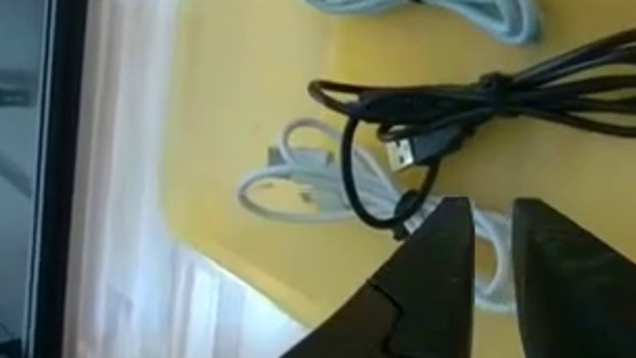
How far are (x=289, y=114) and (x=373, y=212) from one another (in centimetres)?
6.1

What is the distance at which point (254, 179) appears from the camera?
0.257 metres

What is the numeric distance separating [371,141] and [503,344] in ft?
0.305

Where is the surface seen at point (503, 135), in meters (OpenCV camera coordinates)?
(0.062, -0.014, 0.221)

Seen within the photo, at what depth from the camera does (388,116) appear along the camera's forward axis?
0.216m

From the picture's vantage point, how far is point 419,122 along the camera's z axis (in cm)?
21.8

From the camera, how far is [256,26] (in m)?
0.273

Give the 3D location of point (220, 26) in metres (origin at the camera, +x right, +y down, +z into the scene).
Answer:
(-0.036, -0.058, 0.260)

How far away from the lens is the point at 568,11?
0.643ft

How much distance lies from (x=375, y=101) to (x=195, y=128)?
0.081 metres

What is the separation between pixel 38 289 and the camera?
1.718 feet

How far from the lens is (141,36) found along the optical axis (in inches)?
16.30

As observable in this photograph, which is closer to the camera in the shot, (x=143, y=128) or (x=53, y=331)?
(x=143, y=128)

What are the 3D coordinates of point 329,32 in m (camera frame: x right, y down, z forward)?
(0.005, -0.062, 0.284)

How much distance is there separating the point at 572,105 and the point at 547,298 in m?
0.121

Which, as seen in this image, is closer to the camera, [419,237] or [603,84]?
[419,237]

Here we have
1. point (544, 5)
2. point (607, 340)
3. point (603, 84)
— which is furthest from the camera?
point (544, 5)

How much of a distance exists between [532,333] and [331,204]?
0.591 feet

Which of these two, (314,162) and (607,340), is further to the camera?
(314,162)

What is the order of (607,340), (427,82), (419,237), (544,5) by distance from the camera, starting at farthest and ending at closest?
(427,82), (544,5), (419,237), (607,340)

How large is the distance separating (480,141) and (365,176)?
0.157ft

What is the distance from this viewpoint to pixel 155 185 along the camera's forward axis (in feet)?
1.353

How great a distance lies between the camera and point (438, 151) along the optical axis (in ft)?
0.742
